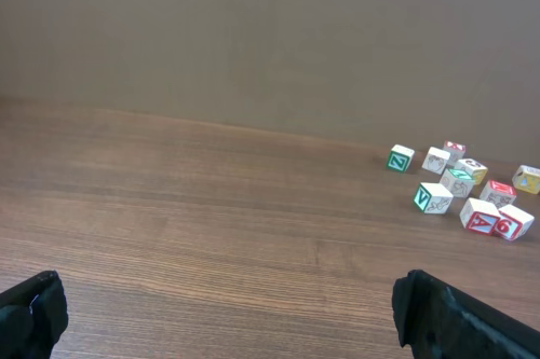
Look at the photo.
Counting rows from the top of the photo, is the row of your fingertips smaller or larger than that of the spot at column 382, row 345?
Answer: Smaller.
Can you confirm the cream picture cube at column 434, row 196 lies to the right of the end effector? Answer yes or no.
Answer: Yes.
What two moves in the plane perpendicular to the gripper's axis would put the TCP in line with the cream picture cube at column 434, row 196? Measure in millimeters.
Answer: right: 249, down: 155
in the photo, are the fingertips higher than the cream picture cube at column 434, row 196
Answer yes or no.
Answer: No.
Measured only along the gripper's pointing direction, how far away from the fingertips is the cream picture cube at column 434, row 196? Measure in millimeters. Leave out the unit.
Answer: 305
